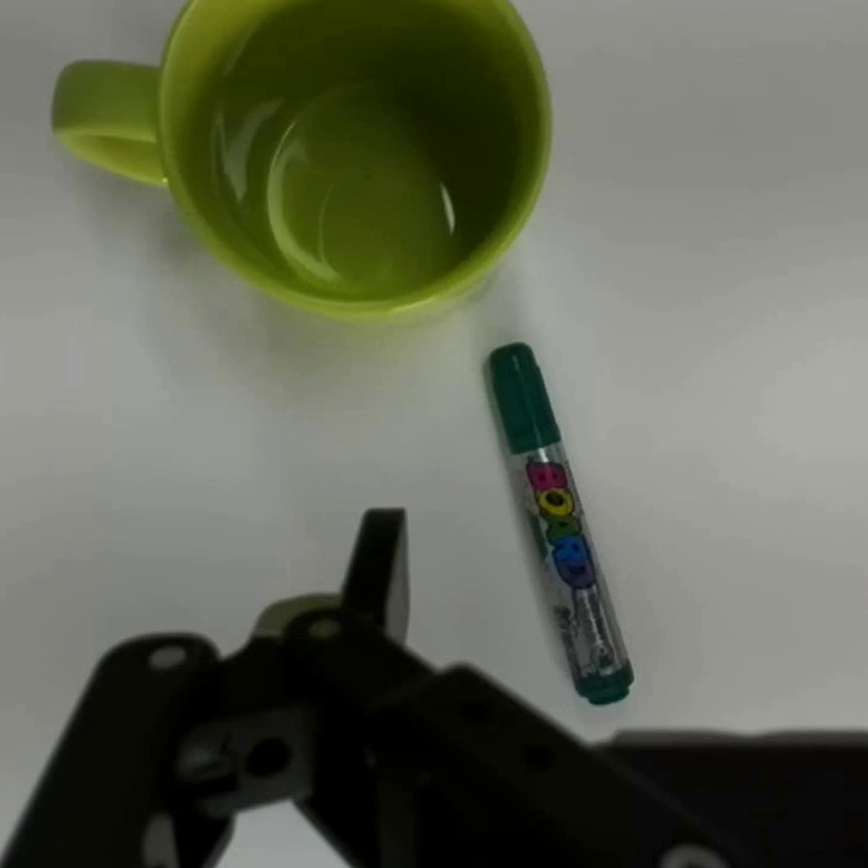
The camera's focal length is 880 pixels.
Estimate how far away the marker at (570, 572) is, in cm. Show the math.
Actual size ≈ 12.0 cm
Edge pixels: (501, 346), (610, 703)
Size in the image = √((610 - 501)² + (703 - 346)²) = 373 px
Distance = focal length · actual size / size in the image = 880 · 12.0 / 373 = 28.3 cm
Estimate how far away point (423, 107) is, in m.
0.263
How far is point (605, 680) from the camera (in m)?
0.282
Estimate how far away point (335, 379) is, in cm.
28.9
